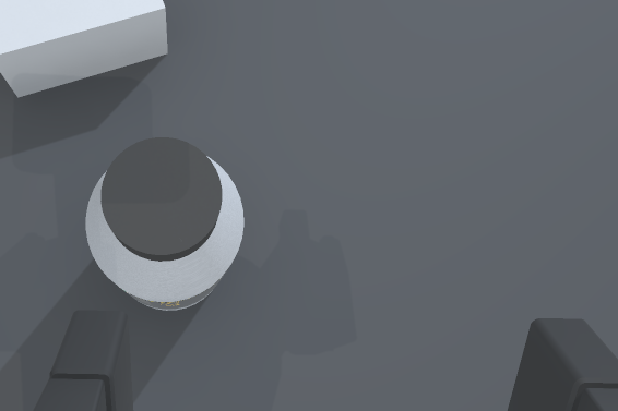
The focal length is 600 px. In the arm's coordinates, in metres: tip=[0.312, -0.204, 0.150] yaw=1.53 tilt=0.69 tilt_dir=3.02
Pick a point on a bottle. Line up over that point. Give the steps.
Bottle: pixel (165, 222)
Where the gripper would land if it went straight down: (242, 351)
Gap right in the image ≈ -0.029 m
Gap up in the image ≈ 0.032 m
Image right, in the arm's axes = (cos(yaw), sin(yaw)) = (cos(1.53), sin(1.53)) = (0.041, 0.999)
Image up, in the arm's axes = (-sin(yaw), cos(yaw)) = (-0.999, 0.041)
Move = gap right · image right + gap up · image up = -0.029 · (0.041, 0.999) + 0.032 · (-0.999, 0.041) = (-0.033, -0.028) m
New position = tip + move = (0.312, -0.204) + (-0.033, -0.028) = (0.279, -0.232) m
Length of the move = √((-0.033)² + (-0.028)²) = 0.043 m
Lined up already (within 0.02 m)? 0.043 ≥ 0.02, so no
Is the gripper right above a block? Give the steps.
Block: pixel (72, 19)
Where the gripper would land if it went straight down: (242, 351)
Gap right in the image ≈ -0.072 m
Gap up in the image ≈ 0.125 m
Image right, in the arm's axes = (cos(yaw), sin(yaw)) = (cos(1.53), sin(1.53)) = (0.041, 0.999)
Image up, in the arm's axes = (-sin(yaw), cos(yaw)) = (-0.999, 0.041)
Move = gap right · image right + gap up · image up = -0.072 · (0.041, 0.999) + 0.125 · (-0.999, 0.041) = (-0.128, -0.067) m
New position = tip + move = (0.312, -0.204) + (-0.128, -0.067) = (0.184, -0.271) m
Length of the move = √((-0.128)² + (-0.067)²) = 0.144 m
Lined up (within 0.02 m)? 0.144 ≥ 0.02, so no
